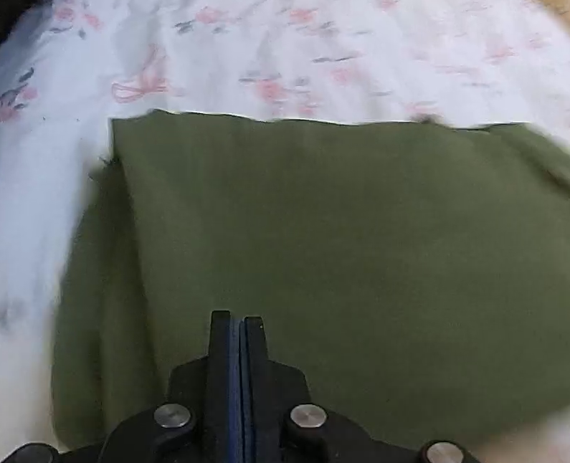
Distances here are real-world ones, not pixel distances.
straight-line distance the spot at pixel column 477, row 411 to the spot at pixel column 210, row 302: 103 millimeters
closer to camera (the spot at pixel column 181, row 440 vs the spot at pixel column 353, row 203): The spot at pixel column 181, row 440
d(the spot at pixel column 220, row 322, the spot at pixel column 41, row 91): 178 millimeters
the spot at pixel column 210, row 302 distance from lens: 151 millimeters
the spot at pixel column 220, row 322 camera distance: 109 millimeters
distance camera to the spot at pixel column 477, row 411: 136 millimeters
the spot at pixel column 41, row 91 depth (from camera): 204 millimeters
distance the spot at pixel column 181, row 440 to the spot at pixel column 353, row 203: 126 millimeters
